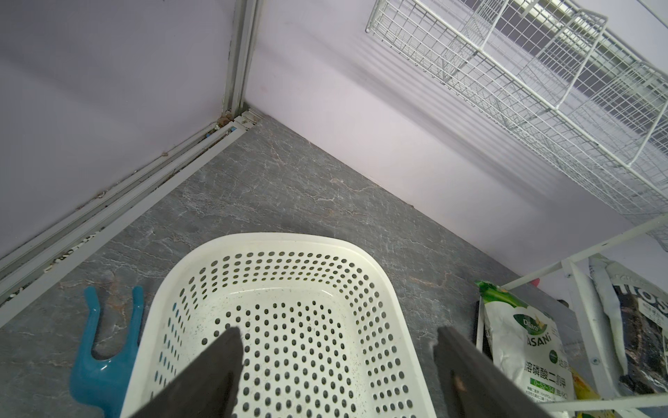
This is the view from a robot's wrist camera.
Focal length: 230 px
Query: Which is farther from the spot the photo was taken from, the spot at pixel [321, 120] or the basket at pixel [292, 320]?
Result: the spot at pixel [321, 120]
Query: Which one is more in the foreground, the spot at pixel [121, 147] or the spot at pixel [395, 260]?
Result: the spot at pixel [121, 147]
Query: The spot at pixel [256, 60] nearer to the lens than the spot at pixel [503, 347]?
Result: nope
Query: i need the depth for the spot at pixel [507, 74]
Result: 9.8 in
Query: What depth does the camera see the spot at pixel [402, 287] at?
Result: 16.3 in
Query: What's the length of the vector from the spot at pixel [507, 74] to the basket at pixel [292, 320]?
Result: 14.3 in
